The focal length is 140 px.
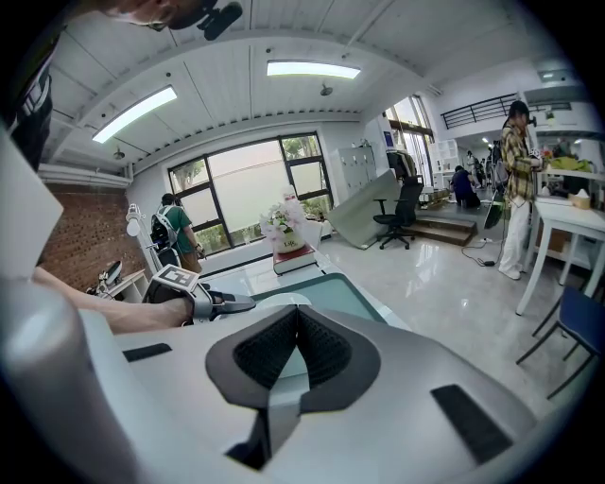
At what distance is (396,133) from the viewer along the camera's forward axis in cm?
345.0

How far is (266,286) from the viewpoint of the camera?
443 mm

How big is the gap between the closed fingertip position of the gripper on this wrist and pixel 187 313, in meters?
0.173

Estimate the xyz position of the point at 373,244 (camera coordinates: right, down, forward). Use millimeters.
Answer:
(1267, 132, 2333)

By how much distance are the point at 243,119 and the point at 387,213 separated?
3371mm

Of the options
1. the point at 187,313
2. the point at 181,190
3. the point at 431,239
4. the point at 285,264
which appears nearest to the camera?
the point at 187,313

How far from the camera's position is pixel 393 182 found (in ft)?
8.889

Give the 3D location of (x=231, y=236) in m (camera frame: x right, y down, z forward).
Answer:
(-1.589, 0.000, 3.023)

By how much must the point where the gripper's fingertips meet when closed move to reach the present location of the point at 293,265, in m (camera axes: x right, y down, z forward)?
(-0.022, 0.049, 0.396)

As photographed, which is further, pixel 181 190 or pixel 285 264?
pixel 181 190

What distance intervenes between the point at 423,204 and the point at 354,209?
172.0cm

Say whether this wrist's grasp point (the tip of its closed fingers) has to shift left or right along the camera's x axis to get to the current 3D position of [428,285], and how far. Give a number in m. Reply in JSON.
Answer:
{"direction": "right", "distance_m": 1.330}

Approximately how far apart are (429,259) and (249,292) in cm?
210.7

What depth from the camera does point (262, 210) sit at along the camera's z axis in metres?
3.094

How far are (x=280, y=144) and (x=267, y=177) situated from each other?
2.736 feet

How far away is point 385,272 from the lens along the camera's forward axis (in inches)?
62.36

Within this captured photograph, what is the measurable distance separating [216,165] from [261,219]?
10.221 ft

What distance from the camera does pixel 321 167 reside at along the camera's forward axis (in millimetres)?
3245

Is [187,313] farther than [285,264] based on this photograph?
No

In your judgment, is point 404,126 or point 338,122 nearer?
point 338,122

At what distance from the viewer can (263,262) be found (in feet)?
2.149

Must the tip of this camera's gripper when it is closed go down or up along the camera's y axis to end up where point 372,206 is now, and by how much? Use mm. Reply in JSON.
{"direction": "up", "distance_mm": 637}

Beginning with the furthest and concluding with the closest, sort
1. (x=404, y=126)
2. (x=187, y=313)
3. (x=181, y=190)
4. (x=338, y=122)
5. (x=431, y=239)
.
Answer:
(x=404, y=126) > (x=338, y=122) > (x=181, y=190) > (x=431, y=239) > (x=187, y=313)

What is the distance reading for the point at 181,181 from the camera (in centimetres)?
250.1

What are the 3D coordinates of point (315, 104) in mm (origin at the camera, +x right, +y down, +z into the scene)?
(281, -2709, 2281)

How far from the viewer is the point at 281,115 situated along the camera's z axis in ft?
7.986

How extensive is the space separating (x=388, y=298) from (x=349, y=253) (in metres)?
1.121
